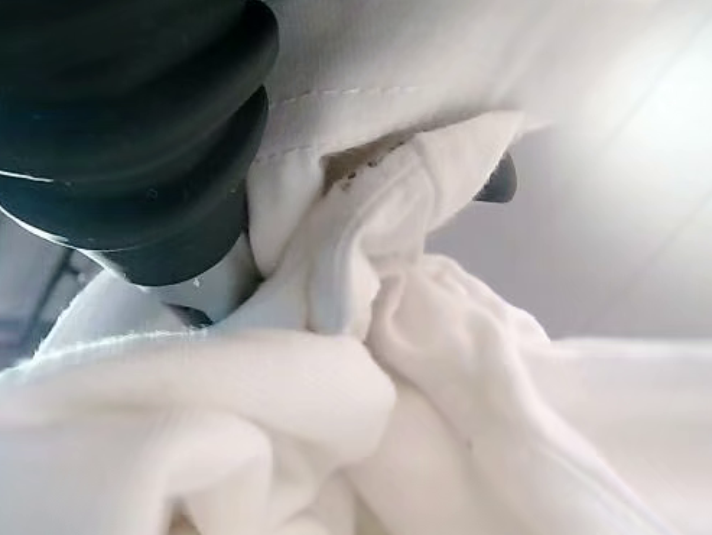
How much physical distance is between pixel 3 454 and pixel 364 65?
0.082 meters

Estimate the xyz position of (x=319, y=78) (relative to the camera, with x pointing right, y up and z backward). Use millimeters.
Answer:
(-6, 29, -71)

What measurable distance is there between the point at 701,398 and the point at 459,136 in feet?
0.325

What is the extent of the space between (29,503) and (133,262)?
40mm

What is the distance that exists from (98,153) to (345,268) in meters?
0.041

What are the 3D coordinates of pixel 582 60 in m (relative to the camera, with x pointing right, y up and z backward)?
(0.041, 0.038, -0.090)

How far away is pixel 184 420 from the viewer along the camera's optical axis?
74mm

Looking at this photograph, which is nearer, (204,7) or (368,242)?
(204,7)

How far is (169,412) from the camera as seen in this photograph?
2.89 inches

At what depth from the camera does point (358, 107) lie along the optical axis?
74mm

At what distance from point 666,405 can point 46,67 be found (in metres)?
0.149

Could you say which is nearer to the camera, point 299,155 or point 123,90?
point 123,90

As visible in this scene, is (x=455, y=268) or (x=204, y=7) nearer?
(x=204, y=7)

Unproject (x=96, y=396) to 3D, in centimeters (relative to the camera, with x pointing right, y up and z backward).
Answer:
(-4.3, -2.1, -7.0)

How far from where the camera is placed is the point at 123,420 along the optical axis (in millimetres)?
71

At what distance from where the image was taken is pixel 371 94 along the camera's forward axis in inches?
2.91

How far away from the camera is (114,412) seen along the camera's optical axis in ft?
0.234

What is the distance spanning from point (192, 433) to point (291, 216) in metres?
0.040

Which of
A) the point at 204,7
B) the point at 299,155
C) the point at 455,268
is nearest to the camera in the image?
the point at 204,7

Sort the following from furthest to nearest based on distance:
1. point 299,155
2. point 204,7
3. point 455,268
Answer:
1. point 455,268
2. point 299,155
3. point 204,7

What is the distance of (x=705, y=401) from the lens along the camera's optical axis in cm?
12.7

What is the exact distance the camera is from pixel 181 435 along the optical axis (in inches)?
2.85

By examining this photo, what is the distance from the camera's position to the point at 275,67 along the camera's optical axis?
0.070 m
